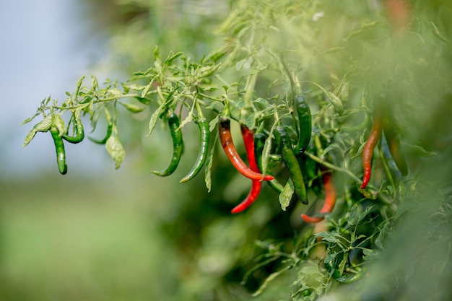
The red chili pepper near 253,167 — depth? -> The red chili pepper near 253,167 sits about 881 mm away.
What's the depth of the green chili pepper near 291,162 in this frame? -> Its depth is about 819 mm.
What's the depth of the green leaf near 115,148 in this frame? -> It's about 895 mm away.
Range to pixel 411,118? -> Roughly 877 mm.
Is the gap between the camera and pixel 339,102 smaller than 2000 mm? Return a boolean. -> true
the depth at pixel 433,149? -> Approximately 893 mm.
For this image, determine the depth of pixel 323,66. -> Estimated at 1005 mm.
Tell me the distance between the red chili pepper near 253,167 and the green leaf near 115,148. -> That's roughly 155 mm.
